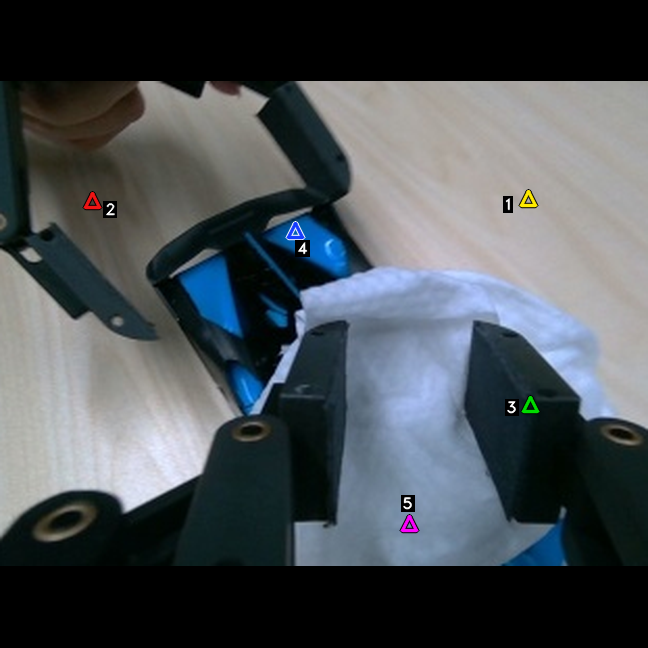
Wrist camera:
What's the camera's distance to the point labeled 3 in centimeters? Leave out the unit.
6.6
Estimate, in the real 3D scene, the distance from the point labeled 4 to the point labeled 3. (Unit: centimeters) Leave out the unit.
11.4
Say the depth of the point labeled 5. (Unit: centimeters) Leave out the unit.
9.2
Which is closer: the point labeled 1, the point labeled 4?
point labeled 4
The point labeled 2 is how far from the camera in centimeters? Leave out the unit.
21.9
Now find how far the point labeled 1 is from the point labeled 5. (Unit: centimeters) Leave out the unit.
17.3
